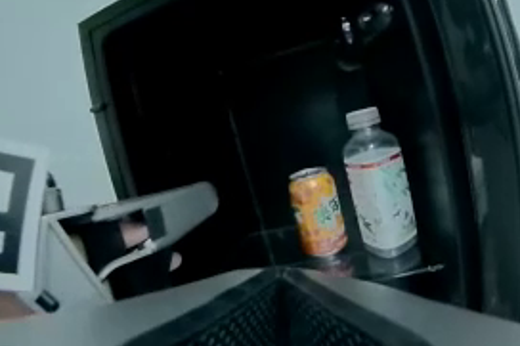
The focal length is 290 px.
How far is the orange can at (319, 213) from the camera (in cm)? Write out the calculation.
True span ≈ 6.2 cm
Opposite edges: (295, 219), (342, 209)
Span in pixels = √((342 - 295)² + (219 - 209)²) = 48 px
Distance = focal length × true span / span in pixels = 290 × 6.2 / 48 = 37.5 cm
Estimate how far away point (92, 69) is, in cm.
28.8
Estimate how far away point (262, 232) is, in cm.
56.2
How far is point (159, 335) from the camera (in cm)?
6.1
